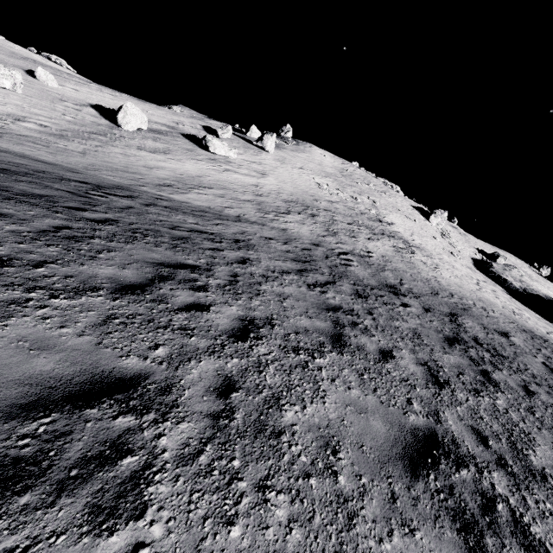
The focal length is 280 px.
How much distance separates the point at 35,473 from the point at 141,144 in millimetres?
25124

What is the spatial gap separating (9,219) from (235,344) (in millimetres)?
5703

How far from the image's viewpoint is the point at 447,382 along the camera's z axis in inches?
227

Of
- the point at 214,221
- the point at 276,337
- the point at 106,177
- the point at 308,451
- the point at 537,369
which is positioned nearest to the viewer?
the point at 308,451

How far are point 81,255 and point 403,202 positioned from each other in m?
56.9

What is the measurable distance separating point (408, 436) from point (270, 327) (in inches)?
108

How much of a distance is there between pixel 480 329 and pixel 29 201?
1541 centimetres

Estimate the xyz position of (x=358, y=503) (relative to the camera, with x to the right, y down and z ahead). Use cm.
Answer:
(79, 220, 268)

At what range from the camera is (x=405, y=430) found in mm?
3910

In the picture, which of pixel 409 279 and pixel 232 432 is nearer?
pixel 232 432

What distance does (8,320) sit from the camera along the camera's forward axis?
3.29 metres

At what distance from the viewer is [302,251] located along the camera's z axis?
1308 centimetres

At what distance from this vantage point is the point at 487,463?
3859mm

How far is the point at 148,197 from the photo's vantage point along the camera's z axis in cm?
1285

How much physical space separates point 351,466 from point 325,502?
598 mm

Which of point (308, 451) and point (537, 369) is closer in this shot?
point (308, 451)

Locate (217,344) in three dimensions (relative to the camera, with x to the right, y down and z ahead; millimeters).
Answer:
(-913, 1046, 4266)

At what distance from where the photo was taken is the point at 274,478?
8.61 feet

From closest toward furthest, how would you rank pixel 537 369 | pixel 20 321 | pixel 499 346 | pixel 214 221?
1. pixel 20 321
2. pixel 537 369
3. pixel 499 346
4. pixel 214 221

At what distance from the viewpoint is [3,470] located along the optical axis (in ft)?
6.54

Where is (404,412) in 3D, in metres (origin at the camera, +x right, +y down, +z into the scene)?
(1.99, 2.11, 4.30)

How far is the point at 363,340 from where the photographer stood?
247 inches

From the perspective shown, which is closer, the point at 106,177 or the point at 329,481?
the point at 329,481
